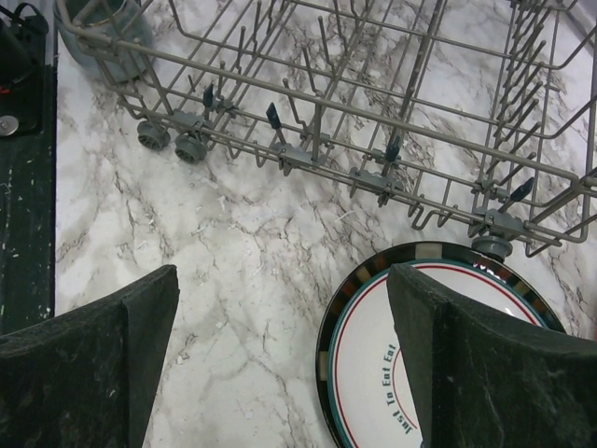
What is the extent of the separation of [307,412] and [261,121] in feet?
1.029

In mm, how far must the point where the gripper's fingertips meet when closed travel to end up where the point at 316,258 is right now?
226

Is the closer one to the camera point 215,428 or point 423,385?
point 423,385

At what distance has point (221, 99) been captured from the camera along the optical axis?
0.388 metres

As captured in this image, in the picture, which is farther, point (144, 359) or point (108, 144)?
point (108, 144)

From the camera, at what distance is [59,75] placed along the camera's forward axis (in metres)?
0.466

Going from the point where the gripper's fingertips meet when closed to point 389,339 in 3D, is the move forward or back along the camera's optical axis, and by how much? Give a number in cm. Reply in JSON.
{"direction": "forward", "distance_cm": 16.7}

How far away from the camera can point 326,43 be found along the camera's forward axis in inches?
19.54

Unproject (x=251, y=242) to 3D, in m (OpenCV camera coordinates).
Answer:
(-0.050, 0.017, 0.379)

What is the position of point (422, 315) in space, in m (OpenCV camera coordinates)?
(0.037, 0.027, 0.111)

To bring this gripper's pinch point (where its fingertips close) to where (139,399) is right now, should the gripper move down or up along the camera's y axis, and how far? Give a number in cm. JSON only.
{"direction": "down", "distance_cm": 3.4}

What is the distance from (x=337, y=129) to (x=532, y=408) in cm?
37.3

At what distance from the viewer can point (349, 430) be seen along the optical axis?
27.2cm

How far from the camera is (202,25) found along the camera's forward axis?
507 mm

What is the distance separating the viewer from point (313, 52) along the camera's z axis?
1.604 feet

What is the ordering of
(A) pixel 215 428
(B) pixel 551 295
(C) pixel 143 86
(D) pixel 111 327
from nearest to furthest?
(D) pixel 111 327 < (A) pixel 215 428 < (B) pixel 551 295 < (C) pixel 143 86

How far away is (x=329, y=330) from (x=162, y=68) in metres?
0.386

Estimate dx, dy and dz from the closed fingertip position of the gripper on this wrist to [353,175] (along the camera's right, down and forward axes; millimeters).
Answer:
(52, -61, 168)

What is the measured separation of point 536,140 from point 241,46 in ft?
1.274

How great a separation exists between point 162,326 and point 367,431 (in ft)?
0.715

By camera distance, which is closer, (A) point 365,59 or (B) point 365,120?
(B) point 365,120

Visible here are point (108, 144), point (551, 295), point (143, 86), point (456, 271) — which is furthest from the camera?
point (143, 86)

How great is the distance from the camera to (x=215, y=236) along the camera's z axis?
1.251ft

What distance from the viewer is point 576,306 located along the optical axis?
1.175 feet

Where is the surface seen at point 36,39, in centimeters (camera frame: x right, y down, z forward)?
(-34.9, -24.6, 48.0)

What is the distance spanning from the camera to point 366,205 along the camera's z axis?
0.398 meters

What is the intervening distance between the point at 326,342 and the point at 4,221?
1.176 ft
